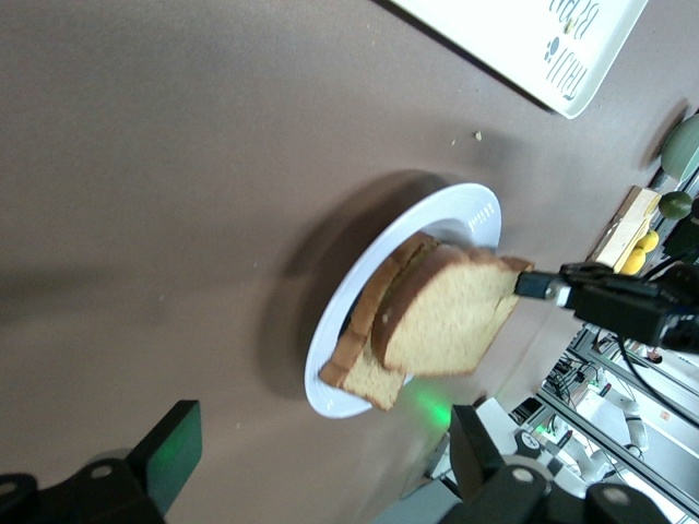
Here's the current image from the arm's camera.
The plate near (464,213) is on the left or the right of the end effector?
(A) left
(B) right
(B)
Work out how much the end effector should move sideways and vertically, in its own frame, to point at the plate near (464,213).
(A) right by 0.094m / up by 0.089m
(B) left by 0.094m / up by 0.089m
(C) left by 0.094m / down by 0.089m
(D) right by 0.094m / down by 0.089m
(A)
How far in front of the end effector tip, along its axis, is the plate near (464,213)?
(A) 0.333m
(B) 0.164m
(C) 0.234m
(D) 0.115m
(B)
